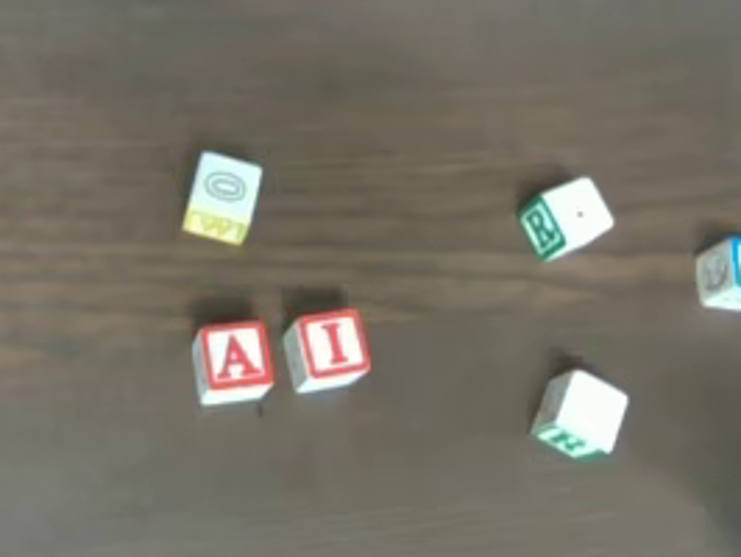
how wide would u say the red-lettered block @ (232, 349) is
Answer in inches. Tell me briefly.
Best guess: 1.3 inches.
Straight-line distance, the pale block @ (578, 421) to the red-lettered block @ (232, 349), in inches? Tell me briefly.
About 6.5 inches apart.
